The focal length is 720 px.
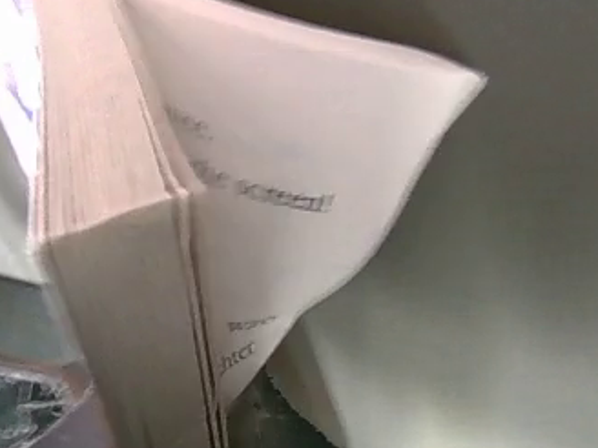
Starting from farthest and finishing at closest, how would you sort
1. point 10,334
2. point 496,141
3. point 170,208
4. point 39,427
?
point 10,334 > point 39,427 > point 496,141 > point 170,208

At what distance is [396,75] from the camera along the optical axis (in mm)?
91

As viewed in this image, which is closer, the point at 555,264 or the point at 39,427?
the point at 555,264

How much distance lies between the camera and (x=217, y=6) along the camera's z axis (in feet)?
0.320

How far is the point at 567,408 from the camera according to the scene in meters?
0.113

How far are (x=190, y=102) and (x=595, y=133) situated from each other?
4.9 centimetres

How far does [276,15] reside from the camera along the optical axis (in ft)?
0.342

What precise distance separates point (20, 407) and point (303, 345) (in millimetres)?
65

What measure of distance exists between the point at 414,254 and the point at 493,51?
3.9cm

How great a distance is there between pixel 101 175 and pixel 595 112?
2.08 inches

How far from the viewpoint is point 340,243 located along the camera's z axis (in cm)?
11.0

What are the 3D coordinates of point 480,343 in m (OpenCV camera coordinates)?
(0.029, 0.019, 0.118)

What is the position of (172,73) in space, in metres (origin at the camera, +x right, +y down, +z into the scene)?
(-0.017, -0.020, 0.096)

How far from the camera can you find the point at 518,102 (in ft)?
0.283

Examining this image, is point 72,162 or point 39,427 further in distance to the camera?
point 39,427

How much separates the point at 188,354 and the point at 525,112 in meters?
0.047

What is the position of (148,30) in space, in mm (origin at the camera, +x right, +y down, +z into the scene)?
(-21, -26, 97)

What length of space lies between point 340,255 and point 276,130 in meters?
0.025

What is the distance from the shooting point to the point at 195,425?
0.269 ft

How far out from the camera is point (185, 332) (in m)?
0.075

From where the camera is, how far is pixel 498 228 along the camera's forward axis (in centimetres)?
10.0

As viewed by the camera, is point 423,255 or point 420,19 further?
point 423,255

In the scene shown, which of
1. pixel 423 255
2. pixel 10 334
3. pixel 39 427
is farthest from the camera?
pixel 10 334
